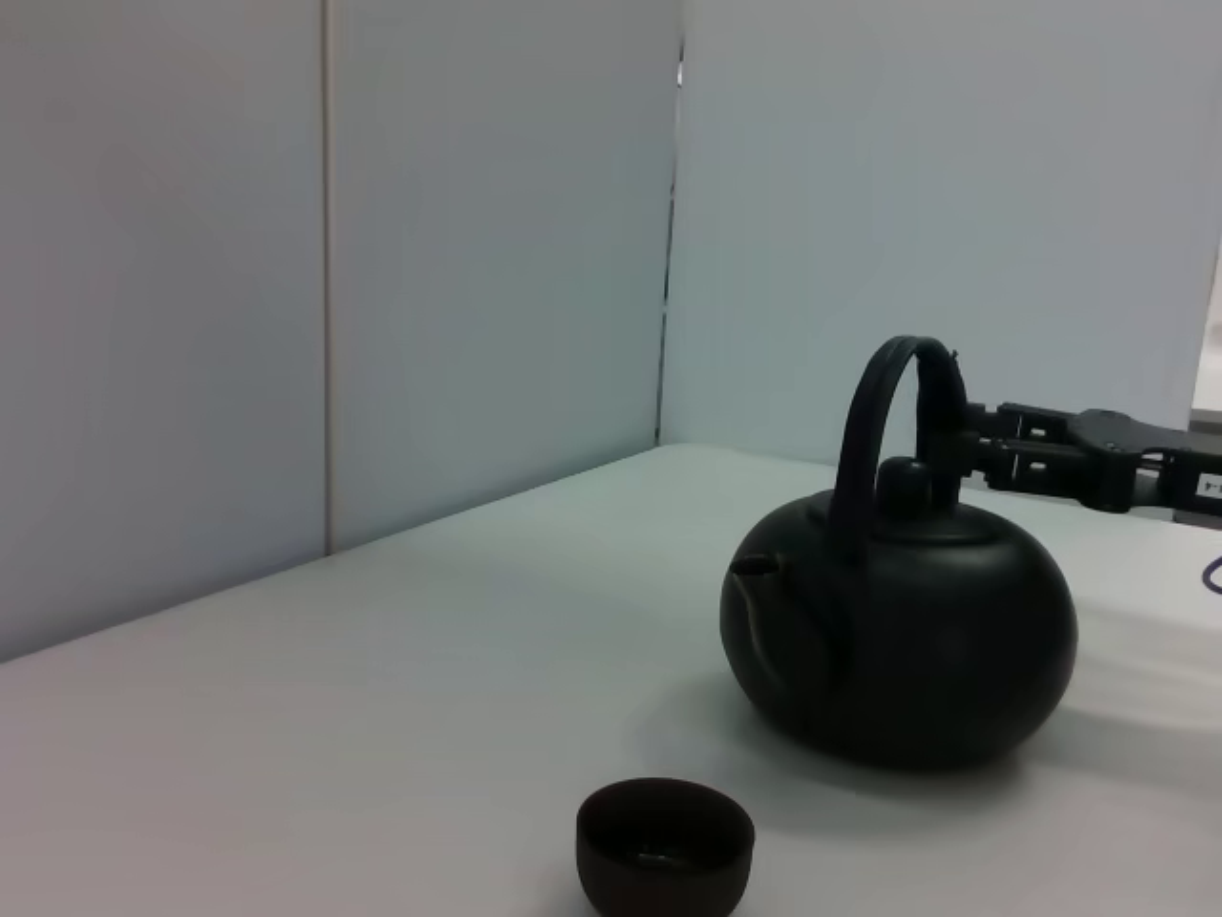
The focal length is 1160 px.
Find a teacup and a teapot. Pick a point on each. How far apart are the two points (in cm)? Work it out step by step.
Teacup: at (665, 851), depth ~ 35.7 cm
Teapot: at (898, 621), depth ~ 40.2 cm
Gap across the image ~ 10.5 cm
Depth gap = 40.2 - 35.7 = 4.5 cm
Straight-line distance = sqrt(gap across the image**2 + depth gap**2) = sqrt(10.5**2 + 4.5**2) = 11.4 cm
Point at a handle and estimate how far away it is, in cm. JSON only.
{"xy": [886, 383], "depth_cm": 41.8}
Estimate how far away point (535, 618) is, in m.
0.57
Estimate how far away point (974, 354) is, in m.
0.86
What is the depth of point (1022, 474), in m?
0.45
